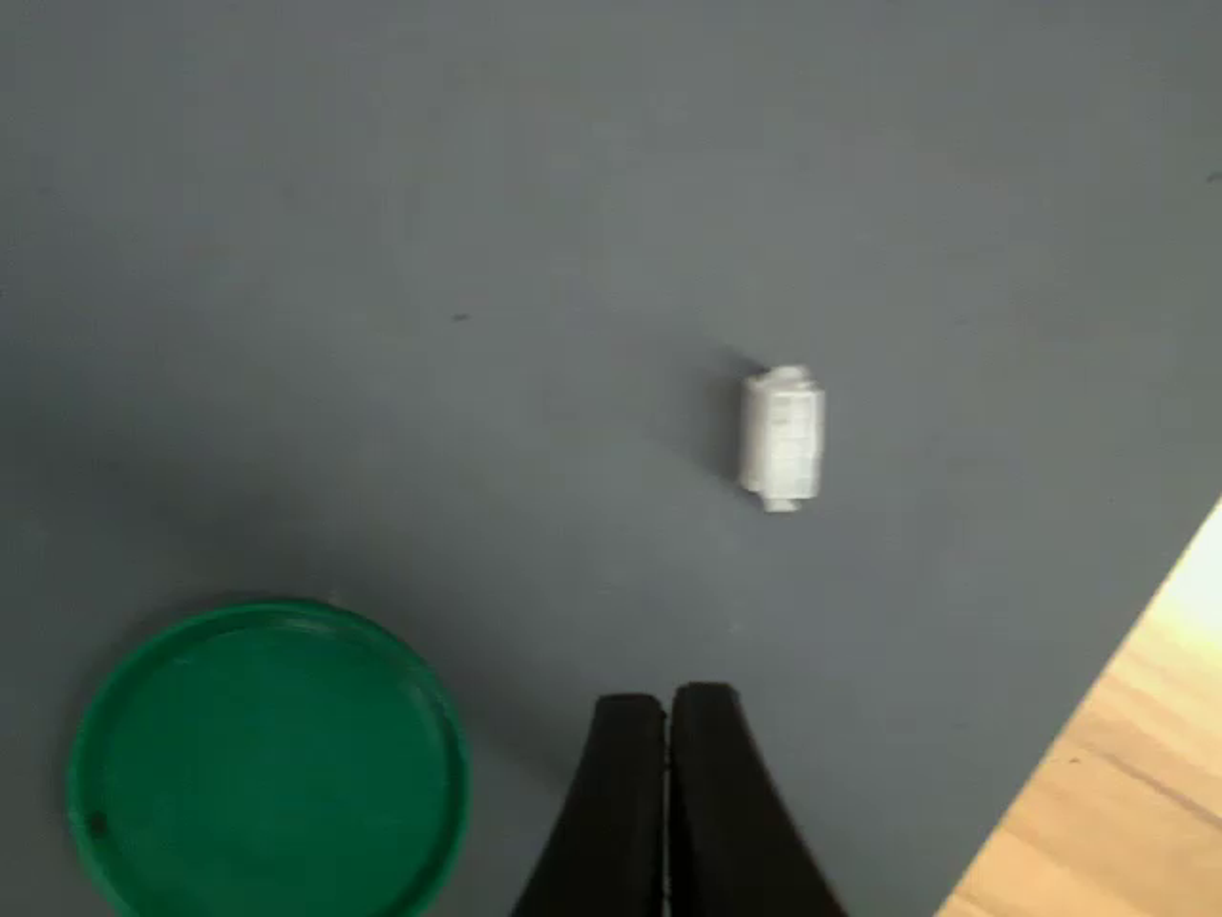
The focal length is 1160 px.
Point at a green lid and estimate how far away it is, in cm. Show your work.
Pixel: (270, 763)
Edges: (71, 758), (464, 758)
Size in the image = 464 - 71 = 393 px
Real size ≈ 8.6 cm
Distance from the camera = focal length × real size / size in the image = 1160 × 8.6 / 393 = 25.4 cm
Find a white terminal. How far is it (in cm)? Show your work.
Pixel: (783, 400)
Edges: (780, 511), (785, 366)
Size in the image = √((785 - 780)² + (511 - 366)²) = 145 px
Real size ≈ 3.2 cm
Distance from the camera = focal length × real size / size in the image = 1160 × 3.2 / 145 = 25.6 cm
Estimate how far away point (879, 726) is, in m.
0.278
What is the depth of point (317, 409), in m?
0.255
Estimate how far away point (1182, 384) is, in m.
0.271
